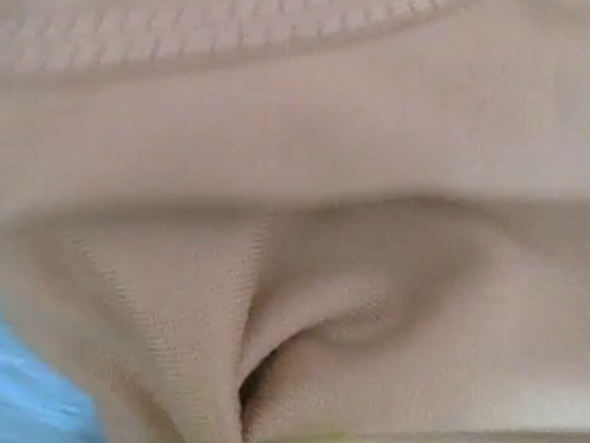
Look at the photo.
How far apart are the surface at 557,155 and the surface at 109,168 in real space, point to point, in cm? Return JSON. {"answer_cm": 5.1}
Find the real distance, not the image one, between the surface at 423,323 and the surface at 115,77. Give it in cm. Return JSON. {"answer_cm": 4.6}
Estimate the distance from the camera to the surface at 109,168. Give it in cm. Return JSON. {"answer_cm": 8.8}
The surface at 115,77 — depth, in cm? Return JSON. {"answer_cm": 8.8}
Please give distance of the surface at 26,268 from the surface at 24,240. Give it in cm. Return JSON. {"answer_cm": 0.4}
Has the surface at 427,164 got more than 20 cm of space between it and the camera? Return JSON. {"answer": false}
